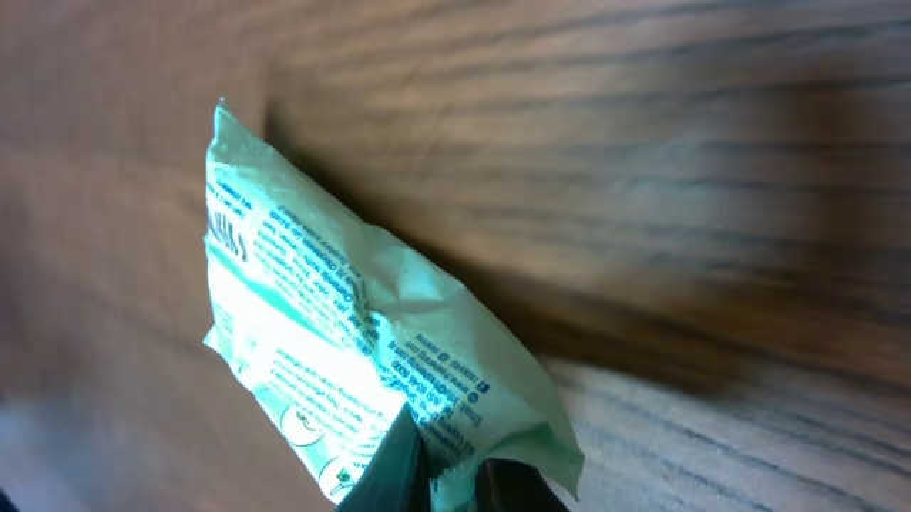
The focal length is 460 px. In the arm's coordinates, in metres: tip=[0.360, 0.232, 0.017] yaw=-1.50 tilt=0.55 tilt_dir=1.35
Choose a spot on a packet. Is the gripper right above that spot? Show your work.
Packet: pixel (352, 334)
Going straight down, the gripper lands at: (504, 367)
Gap right in the image: about -0.019 m
Gap up in the image: about 0.018 m
Image right, in the arm's axes = (cos(yaw), sin(yaw)) = (cos(-1.50), sin(-1.50)) = (0.071, -0.997)
Image up, in the arm's axes = (-sin(yaw), cos(yaw)) = (0.997, 0.071)
Move = gap right * image right + gap up * image up = -0.019 * (0.071, -0.997) + 0.018 * (0.997, 0.071) = (0.017, 0.020) m
Target = tip + move = (0.360, 0.232) + (0.017, 0.020) = (0.377, 0.252) m
Distance to move = sqrt(0.017^2 + 0.020^2) = 0.026 m
Lined up (within 0.02 m)? 0.026 >= 0.02, so no
